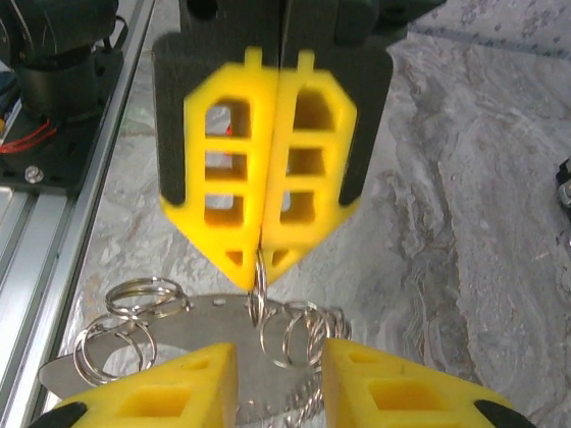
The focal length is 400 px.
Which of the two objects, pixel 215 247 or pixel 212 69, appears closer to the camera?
pixel 212 69

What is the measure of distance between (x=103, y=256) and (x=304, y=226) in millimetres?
242

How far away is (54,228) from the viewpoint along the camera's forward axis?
30.4 cm

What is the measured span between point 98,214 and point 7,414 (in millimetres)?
147

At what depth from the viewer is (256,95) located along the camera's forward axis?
0.086m

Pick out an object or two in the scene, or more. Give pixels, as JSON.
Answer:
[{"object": "keyring", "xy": [259, 292]}]

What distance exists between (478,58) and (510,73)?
52 millimetres

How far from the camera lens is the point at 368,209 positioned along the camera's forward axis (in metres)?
0.382

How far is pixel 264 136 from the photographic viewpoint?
9.0cm

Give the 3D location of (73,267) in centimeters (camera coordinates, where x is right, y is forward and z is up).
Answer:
(-15.7, 29.1, -4.0)

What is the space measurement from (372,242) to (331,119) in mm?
280

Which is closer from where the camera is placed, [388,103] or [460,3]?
[388,103]

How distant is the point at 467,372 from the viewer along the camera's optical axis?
12.12 inches

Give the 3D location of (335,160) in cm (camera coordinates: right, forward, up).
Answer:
(1.2, 9.8, 1.3)

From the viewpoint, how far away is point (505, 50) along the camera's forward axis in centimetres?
64.5

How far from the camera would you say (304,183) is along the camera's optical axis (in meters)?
0.100

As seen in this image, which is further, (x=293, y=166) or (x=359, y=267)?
(x=359, y=267)

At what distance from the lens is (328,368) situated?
83 mm
